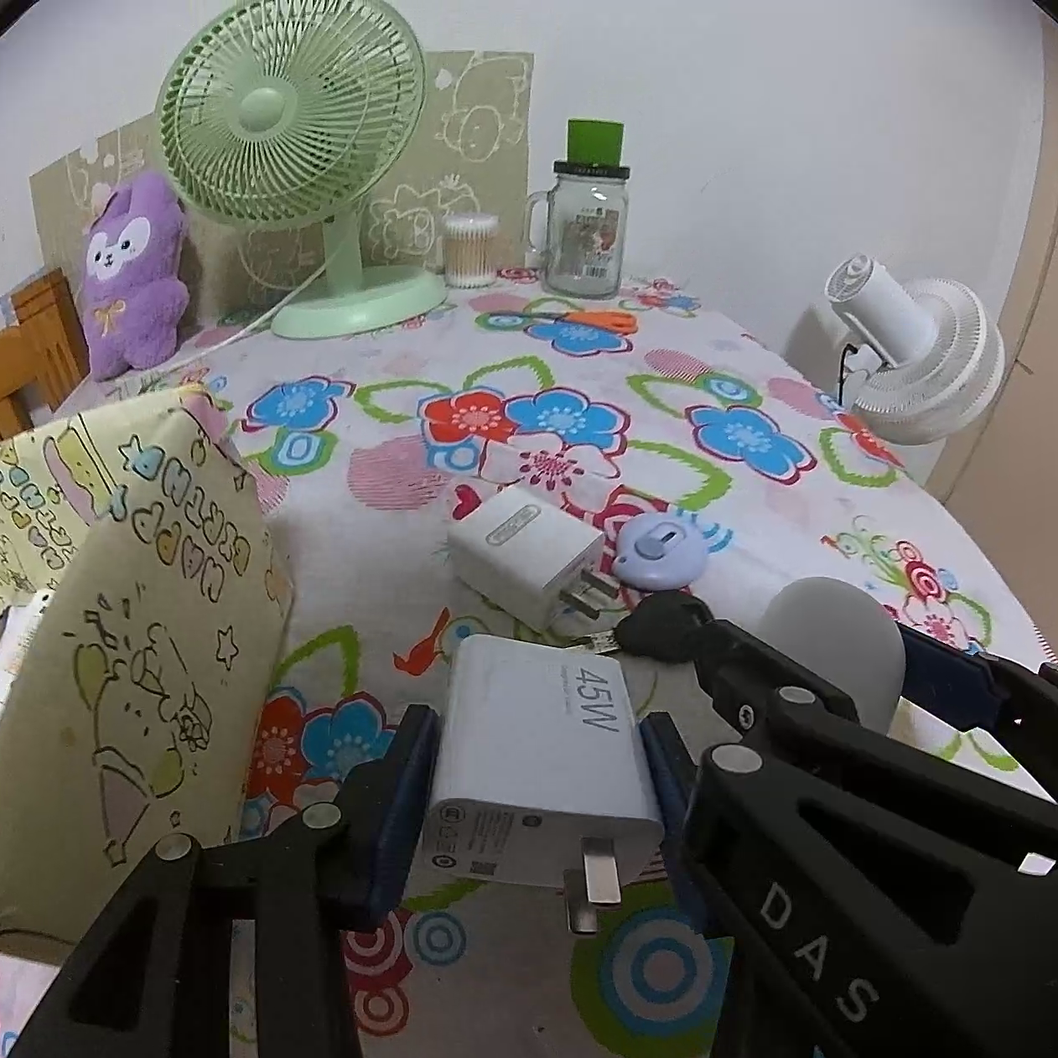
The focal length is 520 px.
Nudge the lilac round gadget a little rightward in the picture: are the white fan and the lilac round gadget then closer together or further apart? closer together
With one ping from a sonar on the camera, would it pick up the echo off the lilac round gadget before the one off the white fan? yes
A hand reaching in from which edge of the photo is more likely to knock the white fan, right or left? right
Which of the white fan or the black-headed key at (656, 634) could the wrist camera touch with a longer straight move? the white fan
